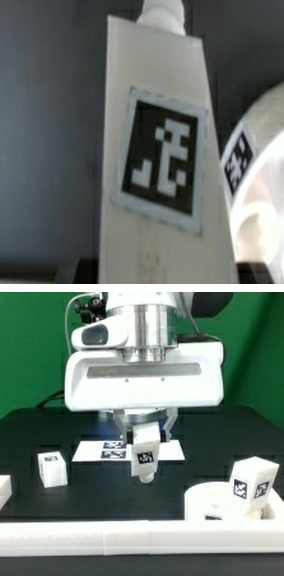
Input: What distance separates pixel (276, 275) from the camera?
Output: ~19.0cm
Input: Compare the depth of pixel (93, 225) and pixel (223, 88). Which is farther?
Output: pixel (93, 225)
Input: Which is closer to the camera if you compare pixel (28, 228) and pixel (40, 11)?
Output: pixel (40, 11)
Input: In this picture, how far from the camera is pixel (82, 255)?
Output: ~19.9cm
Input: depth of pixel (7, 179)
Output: ~18.0cm
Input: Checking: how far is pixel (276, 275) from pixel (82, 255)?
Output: ~15.2cm
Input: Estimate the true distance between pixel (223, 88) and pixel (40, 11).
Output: ~11.8cm
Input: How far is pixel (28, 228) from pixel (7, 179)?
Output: ~2.7cm
